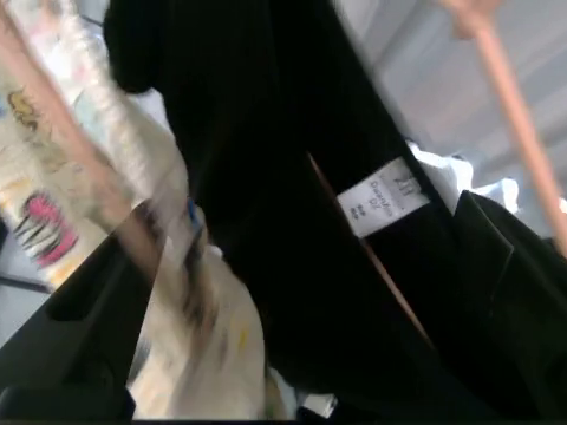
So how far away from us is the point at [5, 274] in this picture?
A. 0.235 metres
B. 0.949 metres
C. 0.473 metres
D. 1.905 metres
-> B
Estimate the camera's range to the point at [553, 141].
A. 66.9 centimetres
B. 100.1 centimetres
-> B
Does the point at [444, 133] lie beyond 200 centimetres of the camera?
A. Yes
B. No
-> B
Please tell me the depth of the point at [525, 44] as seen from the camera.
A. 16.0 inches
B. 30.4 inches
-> B
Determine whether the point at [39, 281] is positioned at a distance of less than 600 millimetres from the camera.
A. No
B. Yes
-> A
